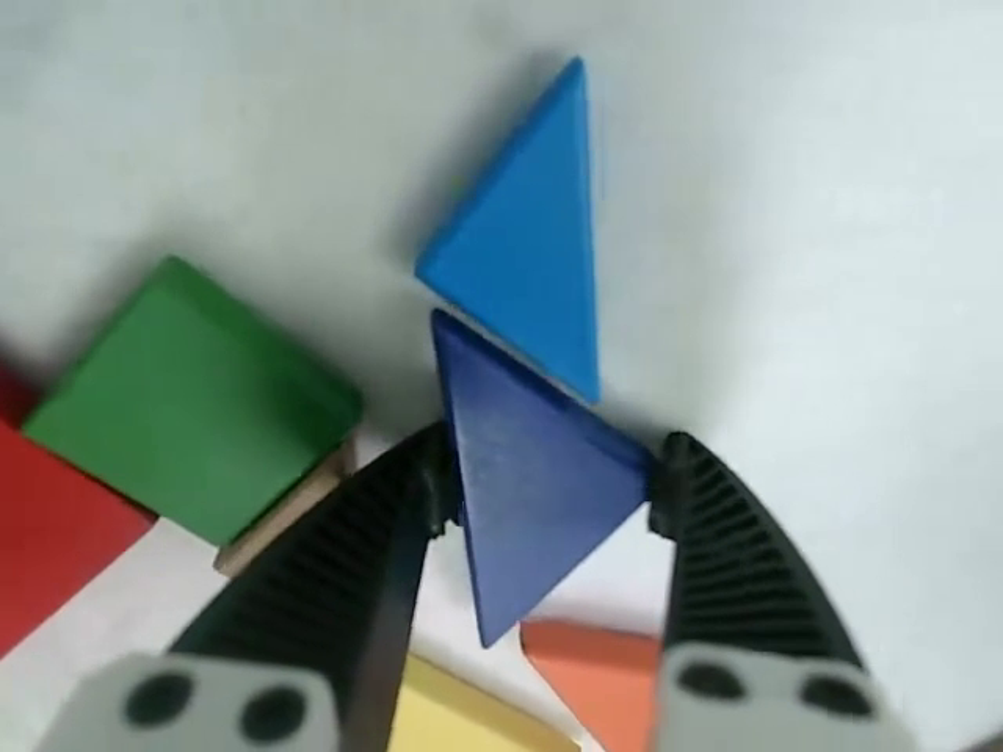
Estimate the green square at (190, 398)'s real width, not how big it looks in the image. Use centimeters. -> ~3.5cm.
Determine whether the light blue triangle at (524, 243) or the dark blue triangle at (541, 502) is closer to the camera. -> The light blue triangle.
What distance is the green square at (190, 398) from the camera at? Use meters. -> ~0.104m.
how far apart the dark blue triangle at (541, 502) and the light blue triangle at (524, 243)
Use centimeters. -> ~4.4cm.
